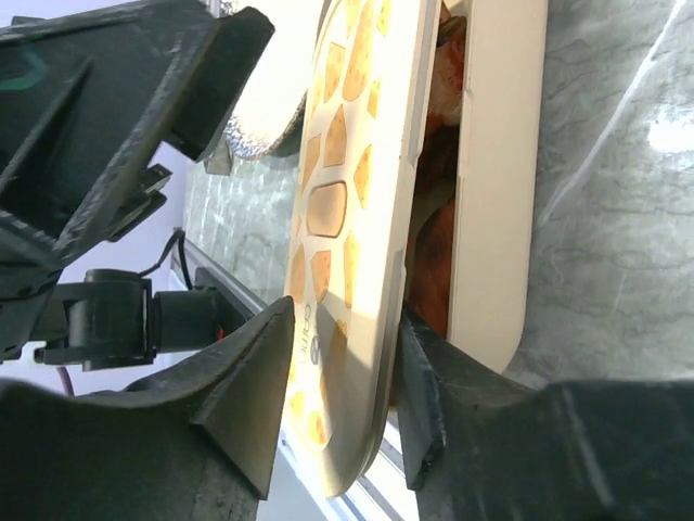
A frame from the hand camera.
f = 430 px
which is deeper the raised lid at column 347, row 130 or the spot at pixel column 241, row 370 The raised lid at column 347, row 130
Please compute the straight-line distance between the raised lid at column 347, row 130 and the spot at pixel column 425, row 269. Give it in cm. 5.3 centimetres
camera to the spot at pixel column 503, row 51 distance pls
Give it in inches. 5.0 inches
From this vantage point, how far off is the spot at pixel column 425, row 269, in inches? 5.3 inches
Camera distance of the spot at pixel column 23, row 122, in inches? 4.9 inches
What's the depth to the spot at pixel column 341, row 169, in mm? 145 millimetres
